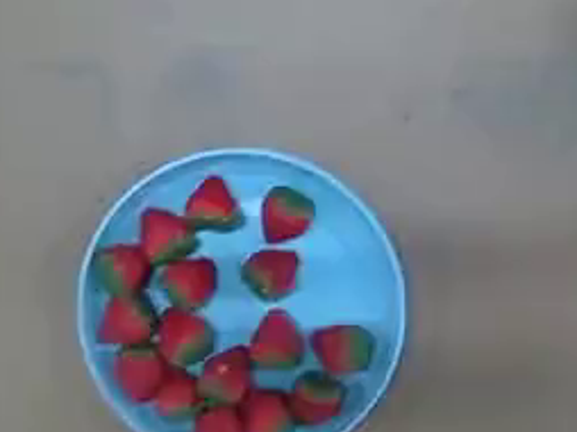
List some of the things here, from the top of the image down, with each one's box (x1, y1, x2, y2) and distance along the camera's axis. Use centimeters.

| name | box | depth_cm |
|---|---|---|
| red strawberry | [184, 175, 243, 230] | 51.5 |
| red strawberry | [261, 186, 316, 243] | 52.7 |
| red strawberry | [141, 207, 198, 266] | 51.8 |
| red strawberry | [93, 246, 150, 296] | 51.3 |
| red strawberry | [241, 248, 300, 300] | 51.7 |
| red strawberry | [159, 257, 218, 309] | 52.0 |
| red strawberry | [159, 307, 216, 366] | 52.6 |
| red strawberry | [250, 309, 304, 368] | 52.9 |
| red strawberry | [198, 346, 250, 405] | 52.9 |
| red strawberry | [114, 348, 164, 402] | 52.9 |
| red strawberry | [291, 371, 345, 425] | 53.1 |

